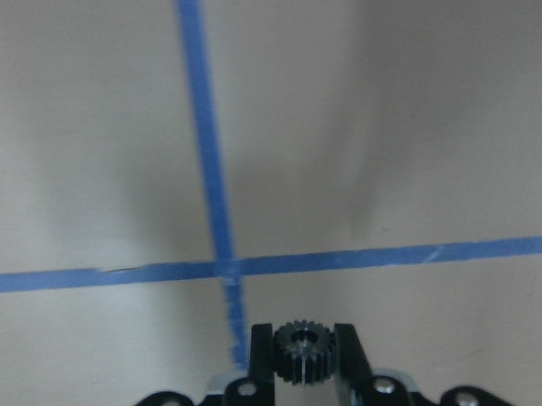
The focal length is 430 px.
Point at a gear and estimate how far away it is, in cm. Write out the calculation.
Location: (302, 343)
Opposite edges: (304, 320), (304, 384)
Size in the image = 384 − 320 = 64 px
Physical size ≈ 2.2 cm
Depth = focal length × physical size / size in the image = 430 × 2.2 / 64 = 14.8 cm
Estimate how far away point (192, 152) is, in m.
0.199
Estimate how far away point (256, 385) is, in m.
0.113
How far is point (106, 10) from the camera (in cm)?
17.8
